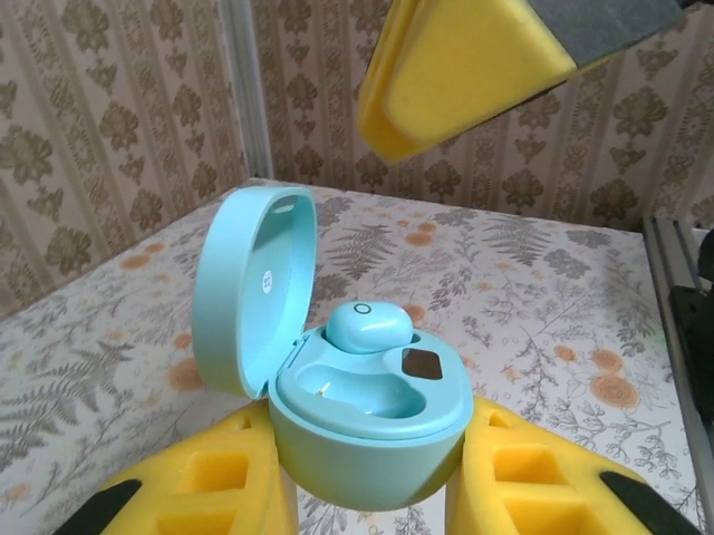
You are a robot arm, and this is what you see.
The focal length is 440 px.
* **light-blue charging case visible:** yes
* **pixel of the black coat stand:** not in frame
